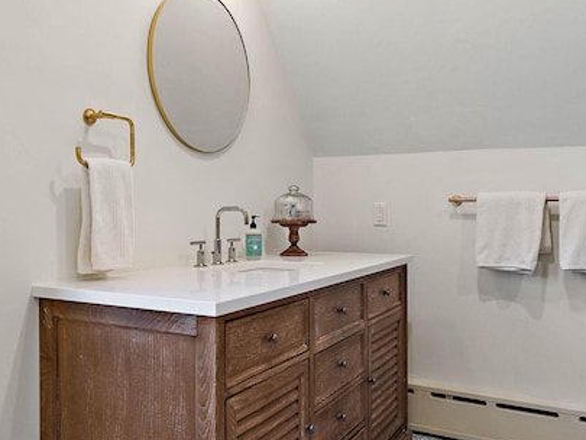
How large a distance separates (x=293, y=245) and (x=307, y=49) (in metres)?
0.90

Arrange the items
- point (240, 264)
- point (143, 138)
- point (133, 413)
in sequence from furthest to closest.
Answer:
point (240, 264) > point (143, 138) > point (133, 413)

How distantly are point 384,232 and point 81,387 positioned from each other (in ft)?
5.76

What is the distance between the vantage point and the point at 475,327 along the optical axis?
8.79 feet

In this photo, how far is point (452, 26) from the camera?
2349mm

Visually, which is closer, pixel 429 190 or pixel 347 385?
pixel 347 385

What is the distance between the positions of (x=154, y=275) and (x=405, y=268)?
116 cm

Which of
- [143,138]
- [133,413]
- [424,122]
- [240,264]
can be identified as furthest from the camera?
[424,122]

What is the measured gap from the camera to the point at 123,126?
1.78 m

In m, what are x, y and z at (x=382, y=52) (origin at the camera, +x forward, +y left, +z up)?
(2.51, -0.39, 0.72)

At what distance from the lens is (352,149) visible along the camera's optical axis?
2889 mm

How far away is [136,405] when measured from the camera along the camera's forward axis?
1.33 metres

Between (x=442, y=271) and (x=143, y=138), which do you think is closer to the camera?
(x=143, y=138)

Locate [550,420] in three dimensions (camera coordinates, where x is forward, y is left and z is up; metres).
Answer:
(2.49, -1.05, -0.82)

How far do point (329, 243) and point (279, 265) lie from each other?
85 cm

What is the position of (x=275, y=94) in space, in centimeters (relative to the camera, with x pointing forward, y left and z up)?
(265, 8, 58)

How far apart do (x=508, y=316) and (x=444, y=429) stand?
58 centimetres

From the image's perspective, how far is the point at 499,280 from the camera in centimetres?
262

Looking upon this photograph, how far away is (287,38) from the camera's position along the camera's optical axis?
2.62 meters

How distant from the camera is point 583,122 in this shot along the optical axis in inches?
94.6

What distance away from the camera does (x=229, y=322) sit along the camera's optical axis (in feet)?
4.22

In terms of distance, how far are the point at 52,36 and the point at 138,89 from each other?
0.35 m

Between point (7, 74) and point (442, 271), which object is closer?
point (7, 74)
